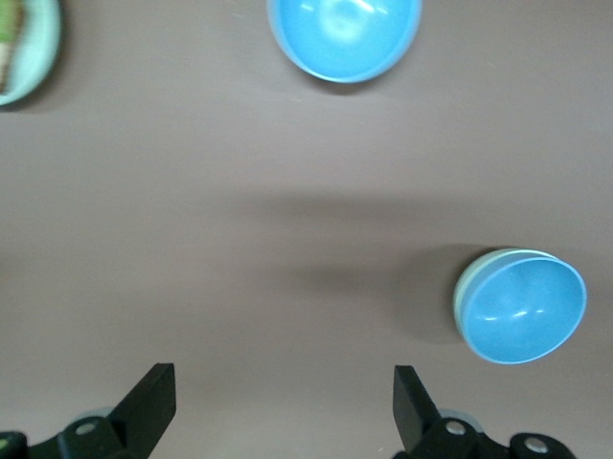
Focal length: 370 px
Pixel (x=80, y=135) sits 42.7 cm from the camera.
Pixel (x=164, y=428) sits 14.1 cm from the camera.
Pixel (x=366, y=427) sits 52.4 cm from the camera.
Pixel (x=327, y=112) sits 41.4 cm from the camera.
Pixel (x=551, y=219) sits 43.9 cm from the camera.
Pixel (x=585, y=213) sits 43.6 cm from the camera.
